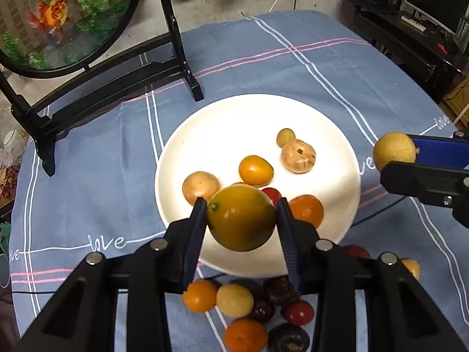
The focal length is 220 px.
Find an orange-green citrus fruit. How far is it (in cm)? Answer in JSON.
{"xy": [241, 218], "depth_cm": 10.3}
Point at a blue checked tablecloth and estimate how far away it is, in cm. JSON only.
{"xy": [276, 53], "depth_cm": 42.8}
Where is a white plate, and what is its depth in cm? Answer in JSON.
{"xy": [240, 118], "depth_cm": 33.2}
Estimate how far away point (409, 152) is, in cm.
9.1
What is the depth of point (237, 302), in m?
0.174
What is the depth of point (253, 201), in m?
0.108
